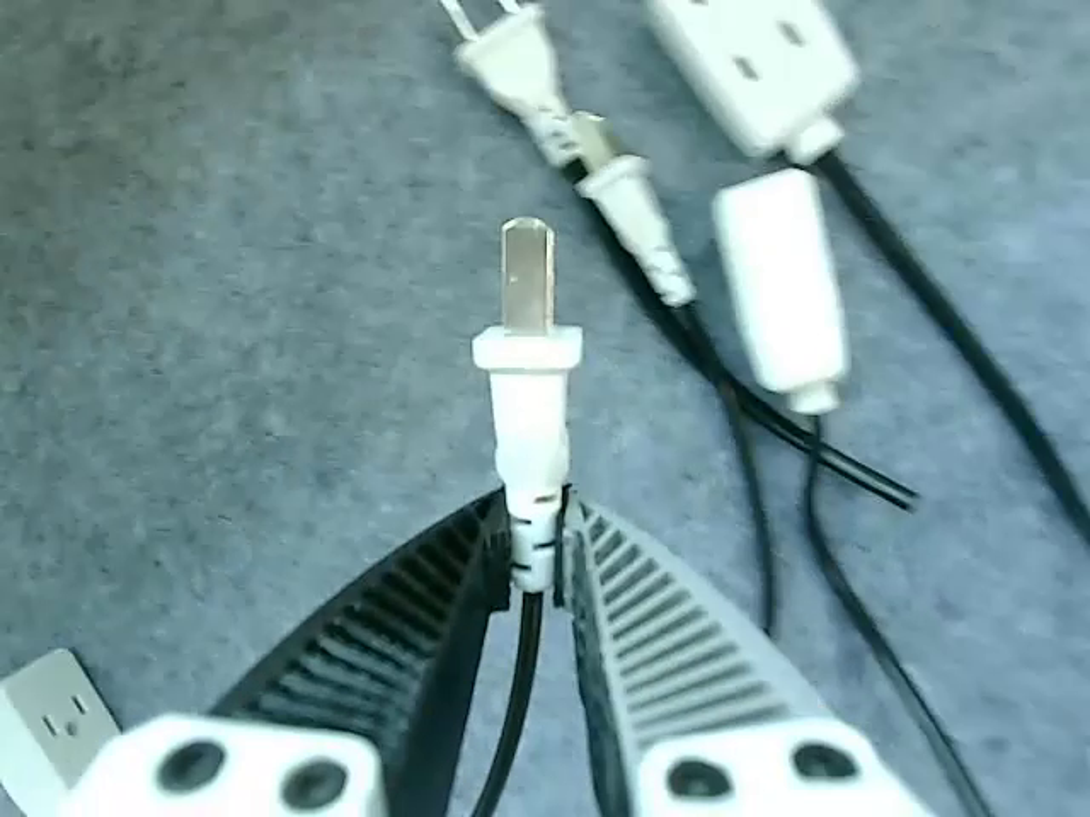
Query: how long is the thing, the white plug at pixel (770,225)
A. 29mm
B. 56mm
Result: B
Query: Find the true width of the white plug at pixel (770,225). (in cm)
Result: 2.3cm
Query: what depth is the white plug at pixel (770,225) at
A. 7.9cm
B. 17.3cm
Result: B
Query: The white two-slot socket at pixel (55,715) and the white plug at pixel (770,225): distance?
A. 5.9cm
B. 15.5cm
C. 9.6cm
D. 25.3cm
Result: D
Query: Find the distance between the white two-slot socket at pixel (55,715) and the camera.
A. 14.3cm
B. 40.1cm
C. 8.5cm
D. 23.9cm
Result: D
